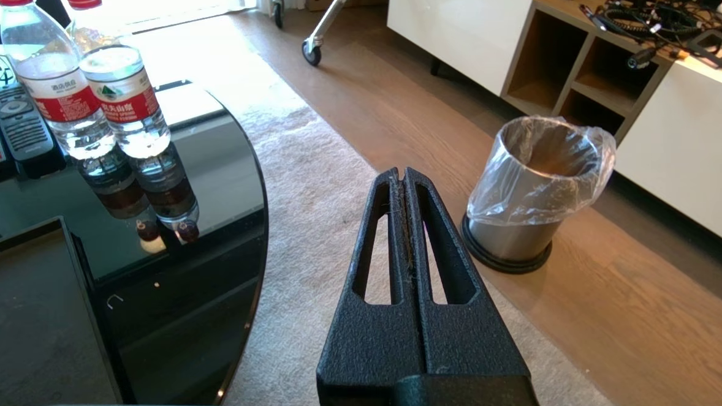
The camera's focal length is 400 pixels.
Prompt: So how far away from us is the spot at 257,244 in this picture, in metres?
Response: Roughly 0.435 metres.

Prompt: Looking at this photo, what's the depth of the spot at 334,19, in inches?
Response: Roughly 72.4 inches from the viewpoint.

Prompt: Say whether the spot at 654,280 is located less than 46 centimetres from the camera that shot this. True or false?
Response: False

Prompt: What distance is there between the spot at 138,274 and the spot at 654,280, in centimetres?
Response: Around 107.8 centimetres, point to point.

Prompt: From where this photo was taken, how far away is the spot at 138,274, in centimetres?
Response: It's about 40.6 centimetres away.

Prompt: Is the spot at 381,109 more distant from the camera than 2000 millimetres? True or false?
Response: False

